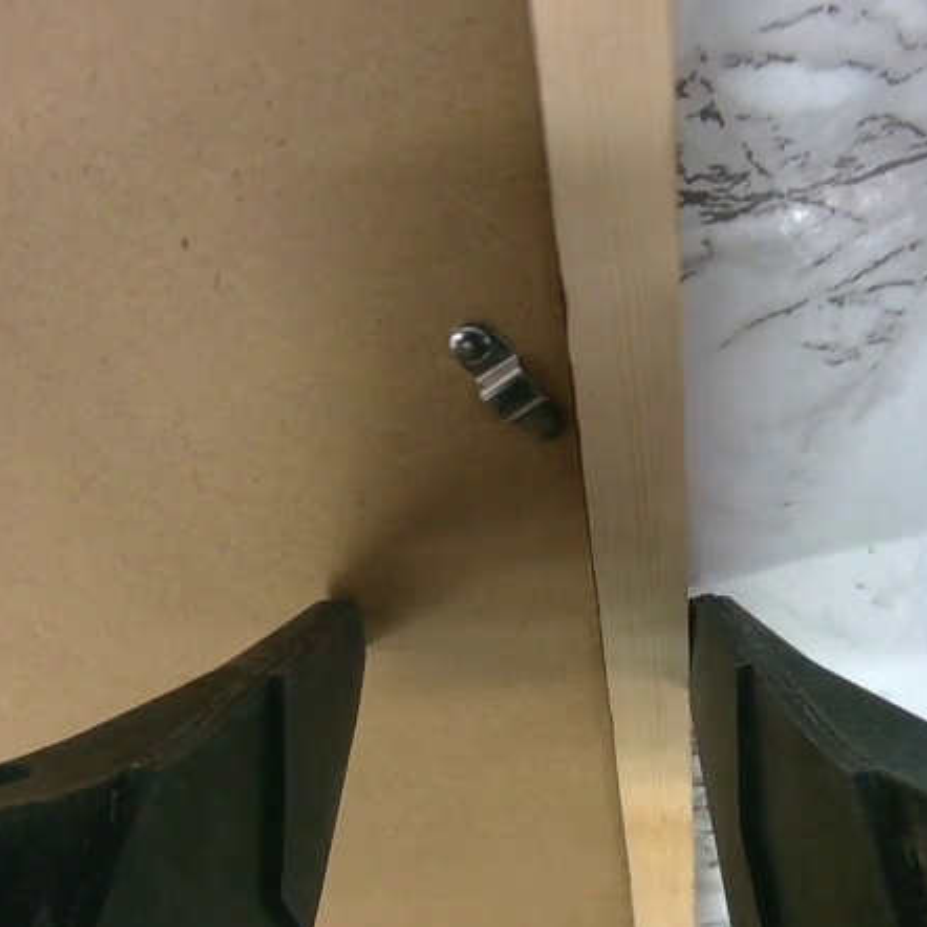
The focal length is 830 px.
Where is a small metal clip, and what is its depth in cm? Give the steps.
Pixel: (481, 351)
Edges: (460, 326), (547, 438)
Span in the image = √((547 − 460)² + (438 − 326)²) = 142 px
True span ≈ 2.2 cm
Depth = focal length × true span / span in the image = 830 × 2.2 / 142 = 12.9 cm
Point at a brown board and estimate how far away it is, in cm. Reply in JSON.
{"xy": [187, 231], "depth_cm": 11.5}
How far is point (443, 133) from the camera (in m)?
0.107
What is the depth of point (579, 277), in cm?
11.4
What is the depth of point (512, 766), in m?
0.179
